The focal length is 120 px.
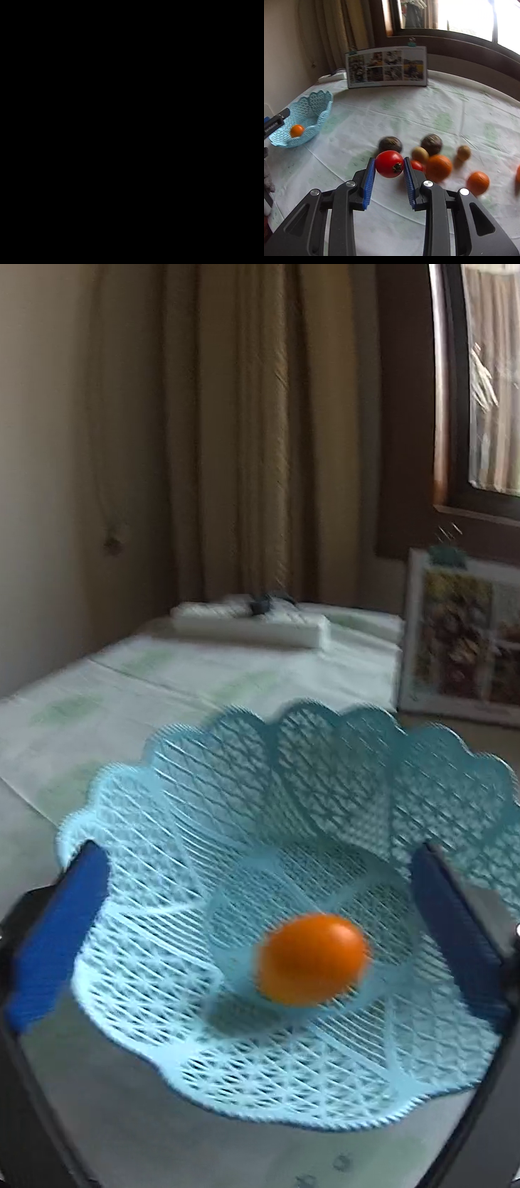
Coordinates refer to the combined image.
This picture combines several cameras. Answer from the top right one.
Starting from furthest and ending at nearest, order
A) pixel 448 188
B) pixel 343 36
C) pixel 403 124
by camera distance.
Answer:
pixel 343 36 → pixel 403 124 → pixel 448 188

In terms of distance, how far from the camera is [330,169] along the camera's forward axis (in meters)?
0.189

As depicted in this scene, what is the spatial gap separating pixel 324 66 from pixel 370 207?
41.49 inches

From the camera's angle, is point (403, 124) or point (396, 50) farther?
point (396, 50)

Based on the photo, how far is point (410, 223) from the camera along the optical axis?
4.76 inches

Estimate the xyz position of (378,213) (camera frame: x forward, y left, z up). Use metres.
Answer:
(0.135, 0.018, -0.117)

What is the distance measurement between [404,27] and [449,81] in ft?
2.095

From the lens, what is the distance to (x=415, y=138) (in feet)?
0.742

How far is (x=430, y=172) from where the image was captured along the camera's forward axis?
0.151 metres

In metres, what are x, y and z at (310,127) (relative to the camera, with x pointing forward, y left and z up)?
(0.195, 0.155, 0.001)

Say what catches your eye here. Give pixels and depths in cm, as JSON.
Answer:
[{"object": "loose fruits", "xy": [438, 167], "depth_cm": 14.6}, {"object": "red tomato", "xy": [389, 164], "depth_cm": 10.6}]

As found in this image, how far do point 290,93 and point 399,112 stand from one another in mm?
870

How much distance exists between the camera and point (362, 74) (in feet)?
1.306

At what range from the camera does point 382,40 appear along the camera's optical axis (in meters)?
0.699

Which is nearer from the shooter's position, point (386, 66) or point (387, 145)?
point (387, 145)

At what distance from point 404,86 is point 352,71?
19.9 cm

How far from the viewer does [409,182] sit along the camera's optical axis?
82 millimetres

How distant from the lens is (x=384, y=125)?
0.260m
